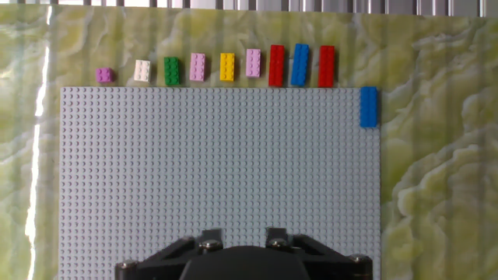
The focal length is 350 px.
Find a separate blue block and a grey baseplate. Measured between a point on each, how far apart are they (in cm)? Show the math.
Separate blue block: at (368, 106), depth ≈ 41.4 cm
Grey baseplate: at (218, 171), depth ≈ 41.8 cm
Offset in the image plane ≈ 19.3 cm
Depth offset = 41.8 - 41.4 = 0.4 cm
Total distance = √(offset in the image plane² + depth offset²) = √(19.3² + 0.4²) = 19.3 cm
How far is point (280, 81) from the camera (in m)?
0.415
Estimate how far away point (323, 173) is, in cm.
42.1
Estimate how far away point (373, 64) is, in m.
0.425
